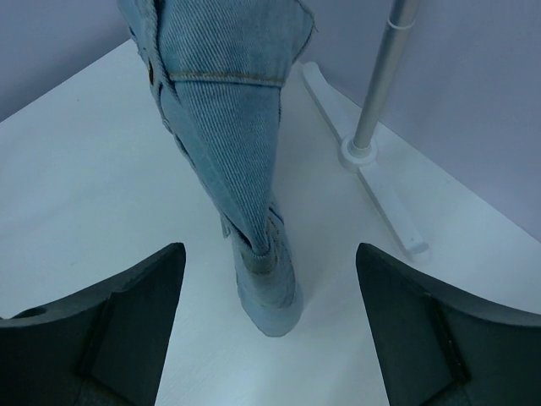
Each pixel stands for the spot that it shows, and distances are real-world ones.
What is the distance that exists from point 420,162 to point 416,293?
0.486m

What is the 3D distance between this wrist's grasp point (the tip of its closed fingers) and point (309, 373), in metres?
0.334

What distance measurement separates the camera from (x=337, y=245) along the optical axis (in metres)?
0.478

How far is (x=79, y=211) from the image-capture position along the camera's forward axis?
0.505 metres

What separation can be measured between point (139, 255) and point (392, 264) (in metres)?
0.437

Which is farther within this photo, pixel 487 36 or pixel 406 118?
pixel 406 118

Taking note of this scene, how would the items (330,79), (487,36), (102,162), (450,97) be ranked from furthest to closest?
1. (330,79)
2. (102,162)
3. (450,97)
4. (487,36)

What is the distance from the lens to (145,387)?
4.14 inches

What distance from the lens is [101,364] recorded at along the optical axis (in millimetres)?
79

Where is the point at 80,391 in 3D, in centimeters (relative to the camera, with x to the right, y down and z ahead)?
(-4.2, 4.0, 7.2)

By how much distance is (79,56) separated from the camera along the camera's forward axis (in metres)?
0.618

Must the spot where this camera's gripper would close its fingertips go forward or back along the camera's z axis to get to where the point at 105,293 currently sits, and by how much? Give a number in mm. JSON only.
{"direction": "back", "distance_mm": 60}

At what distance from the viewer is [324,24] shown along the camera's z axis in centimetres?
50.1

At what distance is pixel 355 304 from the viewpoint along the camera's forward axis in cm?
44.7

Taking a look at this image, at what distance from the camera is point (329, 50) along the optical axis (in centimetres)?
53.2

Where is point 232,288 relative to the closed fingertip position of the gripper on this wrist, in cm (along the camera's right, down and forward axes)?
(-5.5, 9.3, 30.9)

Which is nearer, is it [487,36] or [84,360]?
[84,360]

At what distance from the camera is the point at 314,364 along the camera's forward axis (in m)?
0.421

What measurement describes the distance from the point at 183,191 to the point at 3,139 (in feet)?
1.102

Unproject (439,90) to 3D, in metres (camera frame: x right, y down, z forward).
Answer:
(0.217, -0.153, 0.431)

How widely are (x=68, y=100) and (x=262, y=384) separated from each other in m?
0.569

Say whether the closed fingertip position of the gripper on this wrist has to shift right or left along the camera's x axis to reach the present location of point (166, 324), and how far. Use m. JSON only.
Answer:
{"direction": "left", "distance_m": 0.039}

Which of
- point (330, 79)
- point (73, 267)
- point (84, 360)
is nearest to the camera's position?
point (84, 360)

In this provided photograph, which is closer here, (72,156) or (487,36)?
(487,36)

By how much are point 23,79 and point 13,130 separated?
9.7 centimetres

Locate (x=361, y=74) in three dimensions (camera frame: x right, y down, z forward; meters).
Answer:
(0.137, -0.208, 0.517)

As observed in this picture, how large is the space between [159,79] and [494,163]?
1.542ft
